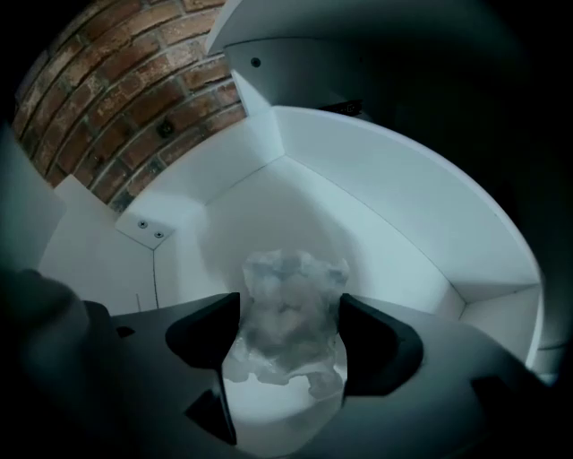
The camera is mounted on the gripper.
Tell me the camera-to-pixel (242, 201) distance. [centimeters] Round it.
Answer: roughly 17 cm
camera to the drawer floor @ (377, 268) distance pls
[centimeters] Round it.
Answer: roughly 11 cm
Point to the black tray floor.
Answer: not in this picture
